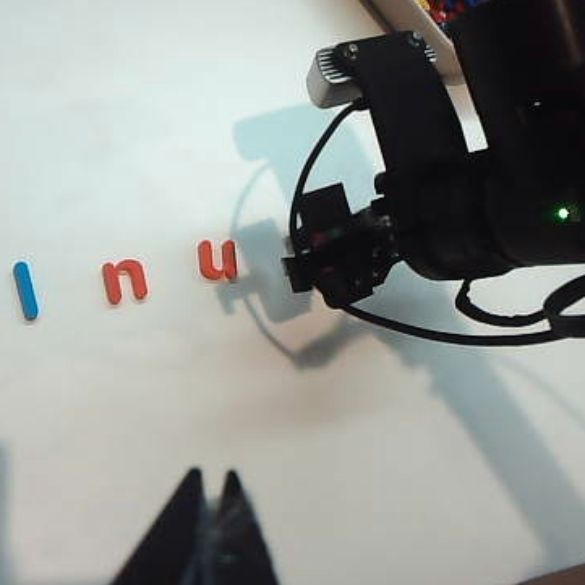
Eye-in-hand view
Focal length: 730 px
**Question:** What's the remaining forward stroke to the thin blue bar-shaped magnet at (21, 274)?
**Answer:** 10.4 in

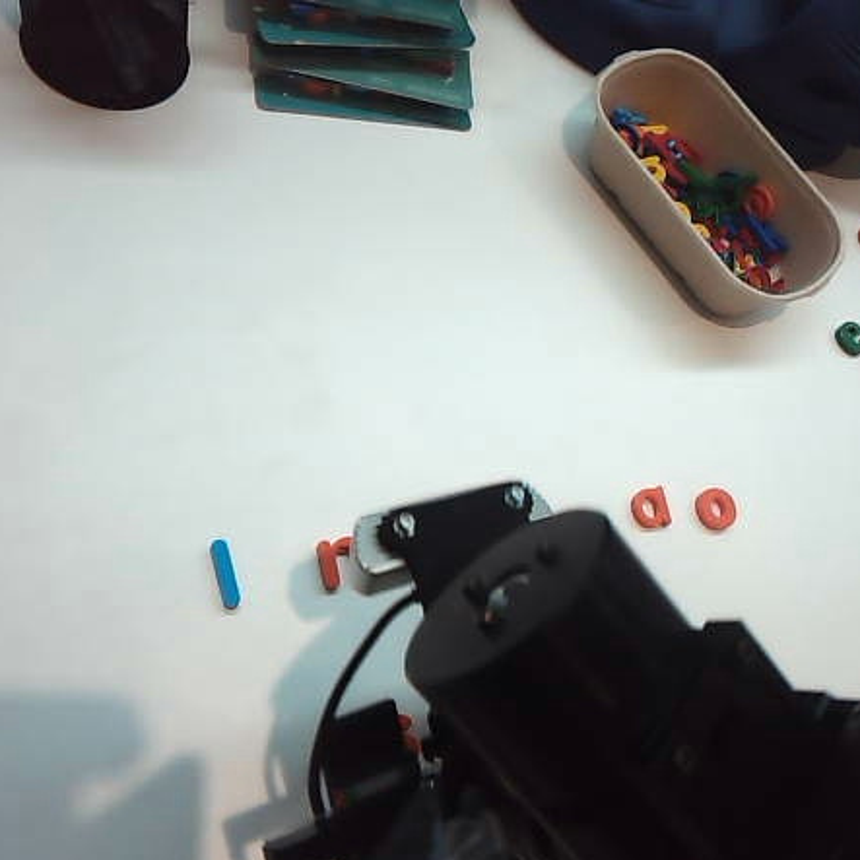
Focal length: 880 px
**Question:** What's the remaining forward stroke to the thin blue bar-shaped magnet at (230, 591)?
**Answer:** 9.9 in

